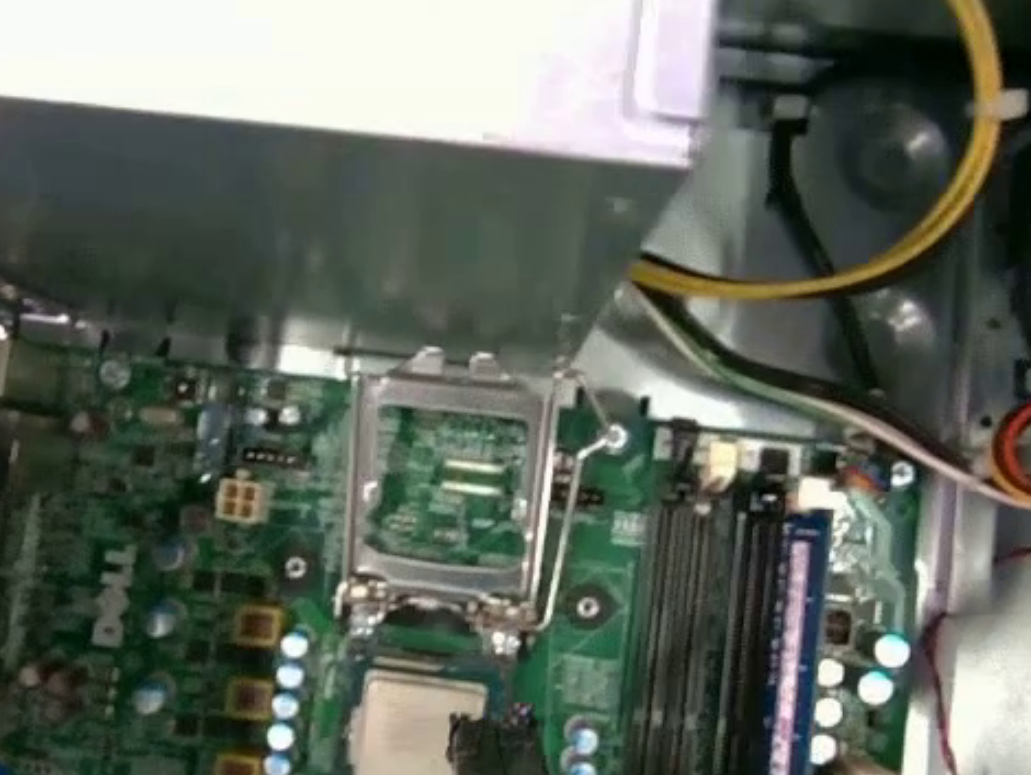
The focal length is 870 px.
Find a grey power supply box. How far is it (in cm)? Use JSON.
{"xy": [231, 75], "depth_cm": 8.8}
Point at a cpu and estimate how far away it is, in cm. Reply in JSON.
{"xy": [415, 736], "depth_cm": 21.2}
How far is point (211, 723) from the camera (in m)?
0.220
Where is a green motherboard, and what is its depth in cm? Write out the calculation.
Location: (165, 604)
Edge pixels: (2, 636), (900, 742)
Apparent span = sqrt((900 - 2)^2 + (742 - 636)^2) = 904 px
Physical span: about 23.1 cm
Distance = focal length * physical span / apparent span = 870 * 23.1 / 904 = 22.2 cm
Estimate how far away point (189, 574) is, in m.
0.225
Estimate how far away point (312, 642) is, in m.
0.221
